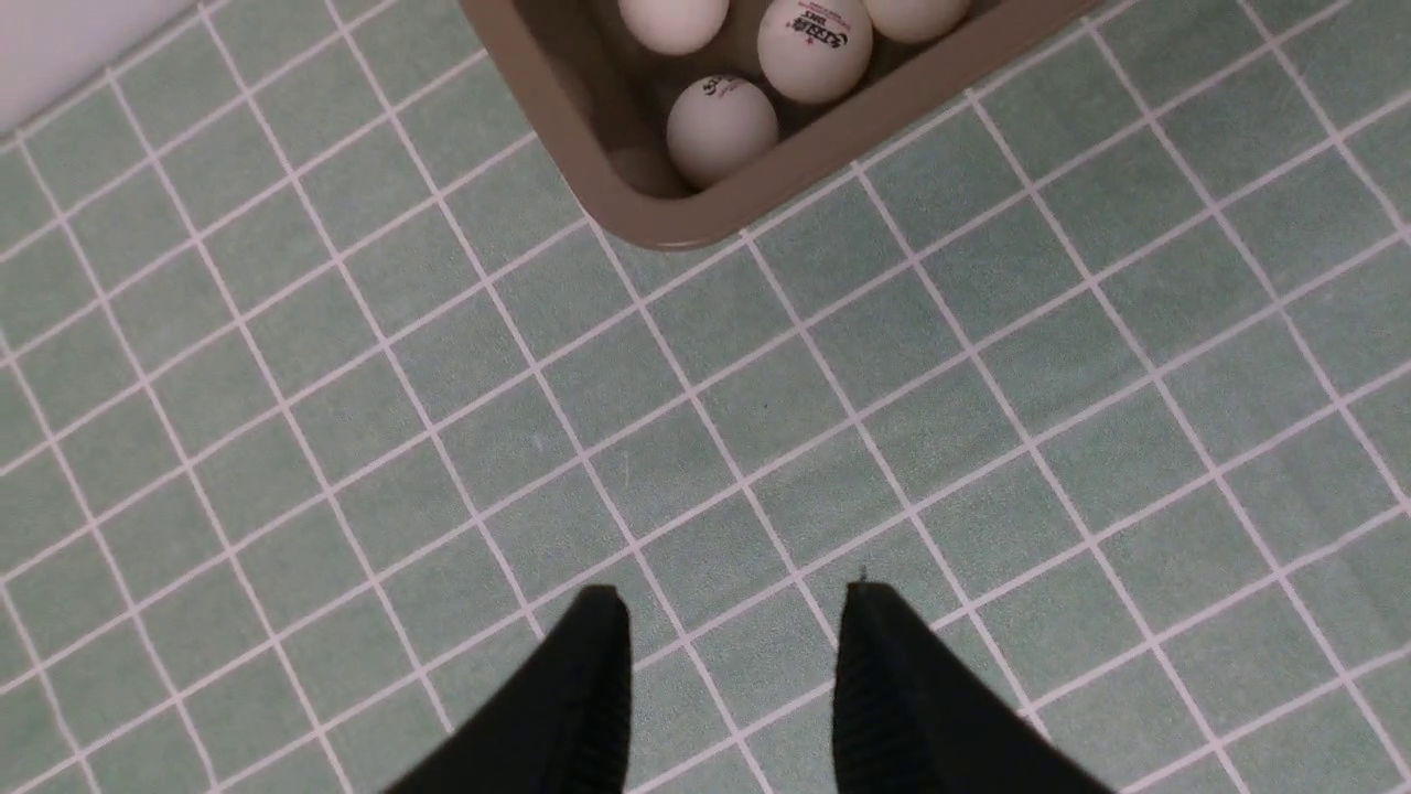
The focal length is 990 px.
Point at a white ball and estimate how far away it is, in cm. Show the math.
Location: (722, 122)
Endpoints: (670, 154), (766, 95)
Size in pixels = √((766 − 670)² + (154 − 95)²) = 113 px
True size ≈ 3.8 cm
Distance from the camera = focal length × true size / size in pixels = 990 × 3.8 / 113 = 33.3 cm
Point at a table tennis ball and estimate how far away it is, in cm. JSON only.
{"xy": [684, 34], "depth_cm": 35.4}
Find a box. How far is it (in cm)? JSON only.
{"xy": [595, 86], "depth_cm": 32.8}
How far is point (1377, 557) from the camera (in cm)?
33.6
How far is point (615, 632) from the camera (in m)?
0.102
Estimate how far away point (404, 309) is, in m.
0.392
